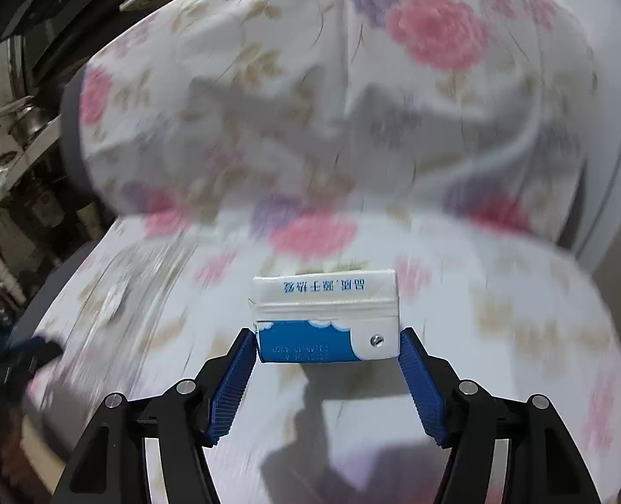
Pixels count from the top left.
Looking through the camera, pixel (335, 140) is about 11 in away.
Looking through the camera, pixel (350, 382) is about 7 in away.
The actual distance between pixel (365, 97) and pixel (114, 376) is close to 14 in.
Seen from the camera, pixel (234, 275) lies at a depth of 10 in.
